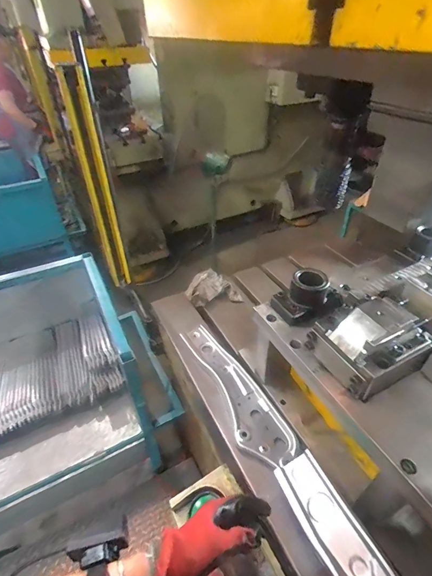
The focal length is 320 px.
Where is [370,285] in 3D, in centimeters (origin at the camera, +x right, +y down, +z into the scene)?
(31.1, -0.4, 64.7)

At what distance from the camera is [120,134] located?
2.534m

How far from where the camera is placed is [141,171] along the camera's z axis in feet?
8.693

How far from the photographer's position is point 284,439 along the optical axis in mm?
681

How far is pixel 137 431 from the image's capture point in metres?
1.125

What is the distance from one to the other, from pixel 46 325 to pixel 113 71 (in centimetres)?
193.4

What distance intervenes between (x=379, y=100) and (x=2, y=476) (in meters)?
1.364

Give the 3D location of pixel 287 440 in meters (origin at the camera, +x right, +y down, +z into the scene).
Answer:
(0.151, 0.322, 0.674)

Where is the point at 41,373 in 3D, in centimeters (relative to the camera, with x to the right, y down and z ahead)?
(-65.5, 32.2, 119.5)

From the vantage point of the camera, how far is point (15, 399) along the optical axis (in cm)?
112.6

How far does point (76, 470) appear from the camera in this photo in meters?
1.041

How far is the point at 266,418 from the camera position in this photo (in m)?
0.722

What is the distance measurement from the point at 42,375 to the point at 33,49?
1.780 metres

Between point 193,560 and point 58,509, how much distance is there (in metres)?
1.176

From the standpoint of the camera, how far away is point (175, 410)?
120.5 centimetres

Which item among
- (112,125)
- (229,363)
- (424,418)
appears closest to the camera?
(424,418)

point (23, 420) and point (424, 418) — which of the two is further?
point (23, 420)

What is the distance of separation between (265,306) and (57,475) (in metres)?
0.914

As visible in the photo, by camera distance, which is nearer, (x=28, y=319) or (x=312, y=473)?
(x=312, y=473)

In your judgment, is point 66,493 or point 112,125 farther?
point 112,125

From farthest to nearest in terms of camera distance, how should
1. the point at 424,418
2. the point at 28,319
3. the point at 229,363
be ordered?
the point at 28,319 > the point at 229,363 > the point at 424,418

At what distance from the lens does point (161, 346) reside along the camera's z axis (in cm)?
104.2
